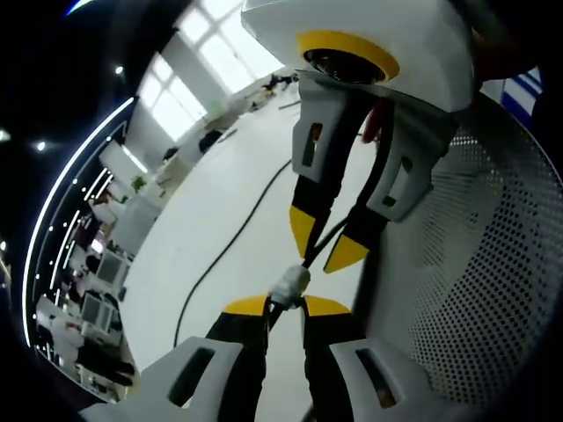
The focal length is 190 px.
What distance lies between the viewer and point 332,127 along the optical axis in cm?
8.6

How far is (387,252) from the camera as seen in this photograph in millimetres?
238

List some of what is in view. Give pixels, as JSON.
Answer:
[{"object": "small white cable gland", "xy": [289, 283]}]

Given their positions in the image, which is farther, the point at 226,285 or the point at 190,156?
the point at 190,156

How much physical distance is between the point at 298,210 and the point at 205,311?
14.01 inches

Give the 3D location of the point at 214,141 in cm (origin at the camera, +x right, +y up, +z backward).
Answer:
(-61.2, 62.2, -145.0)

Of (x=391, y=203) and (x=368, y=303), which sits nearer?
(x=391, y=203)

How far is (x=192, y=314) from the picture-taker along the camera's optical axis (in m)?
0.350

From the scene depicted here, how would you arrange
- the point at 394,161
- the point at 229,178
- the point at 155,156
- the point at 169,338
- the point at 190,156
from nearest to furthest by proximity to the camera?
1. the point at 394,161
2. the point at 169,338
3. the point at 229,178
4. the point at 190,156
5. the point at 155,156

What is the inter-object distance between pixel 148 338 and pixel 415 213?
76.5cm

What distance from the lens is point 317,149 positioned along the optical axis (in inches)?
3.81

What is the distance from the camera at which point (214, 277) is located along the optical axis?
0.391m

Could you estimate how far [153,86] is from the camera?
2247mm

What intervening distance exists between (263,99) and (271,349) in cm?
154.1

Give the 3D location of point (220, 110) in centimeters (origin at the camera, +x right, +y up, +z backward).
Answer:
(-96.9, 154.3, -237.8)

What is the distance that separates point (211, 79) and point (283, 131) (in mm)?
2317

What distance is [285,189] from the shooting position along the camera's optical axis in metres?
0.453

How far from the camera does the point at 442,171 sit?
0.248 m
